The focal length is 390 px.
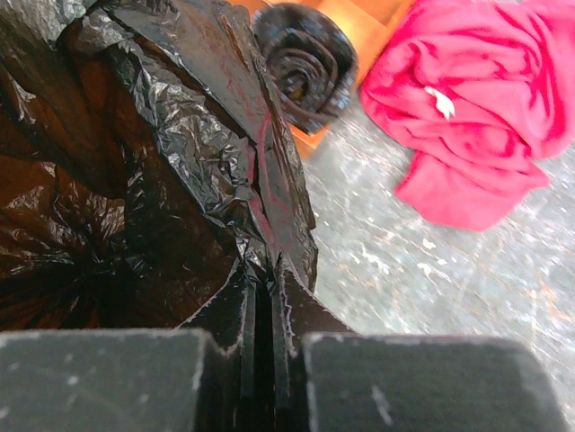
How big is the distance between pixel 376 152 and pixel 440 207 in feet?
0.270

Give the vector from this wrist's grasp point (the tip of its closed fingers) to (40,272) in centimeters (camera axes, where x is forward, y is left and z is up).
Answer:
(7.7, 14.0, -1.7)

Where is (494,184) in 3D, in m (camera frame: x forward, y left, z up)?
(0.372, -0.194, 0.029)

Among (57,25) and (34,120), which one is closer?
(57,25)

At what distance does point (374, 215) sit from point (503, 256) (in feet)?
0.467

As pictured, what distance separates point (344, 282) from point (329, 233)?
0.050 meters

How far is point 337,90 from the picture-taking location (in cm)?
33.8

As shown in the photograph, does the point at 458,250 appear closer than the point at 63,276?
No

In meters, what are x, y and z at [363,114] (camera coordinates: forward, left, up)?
(0.402, -0.077, 0.104)

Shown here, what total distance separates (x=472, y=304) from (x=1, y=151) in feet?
1.338

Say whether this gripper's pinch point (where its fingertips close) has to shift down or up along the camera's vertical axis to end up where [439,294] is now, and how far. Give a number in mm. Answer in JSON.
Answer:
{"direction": "down", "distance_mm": 61}

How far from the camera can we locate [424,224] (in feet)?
1.309

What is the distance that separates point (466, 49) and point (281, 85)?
6.50 inches

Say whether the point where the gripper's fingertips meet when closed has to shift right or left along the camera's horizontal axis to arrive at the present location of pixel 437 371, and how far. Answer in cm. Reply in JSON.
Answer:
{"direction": "right", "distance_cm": 2.1}

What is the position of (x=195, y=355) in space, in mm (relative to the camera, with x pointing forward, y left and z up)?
(34, 8, -12)

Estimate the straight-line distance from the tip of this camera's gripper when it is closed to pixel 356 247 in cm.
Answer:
25.1

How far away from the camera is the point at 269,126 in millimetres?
128

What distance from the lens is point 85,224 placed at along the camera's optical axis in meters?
0.227

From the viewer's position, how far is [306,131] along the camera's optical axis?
1.119ft

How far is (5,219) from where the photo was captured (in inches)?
8.11

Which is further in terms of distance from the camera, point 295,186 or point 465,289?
point 465,289

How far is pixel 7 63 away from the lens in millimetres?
124

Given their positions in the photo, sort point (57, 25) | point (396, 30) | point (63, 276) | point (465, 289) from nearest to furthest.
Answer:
point (57, 25), point (63, 276), point (396, 30), point (465, 289)

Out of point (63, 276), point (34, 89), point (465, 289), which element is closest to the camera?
point (34, 89)

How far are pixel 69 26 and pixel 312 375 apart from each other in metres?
0.120

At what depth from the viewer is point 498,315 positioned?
15.74 inches

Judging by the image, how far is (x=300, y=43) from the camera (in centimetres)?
34.9
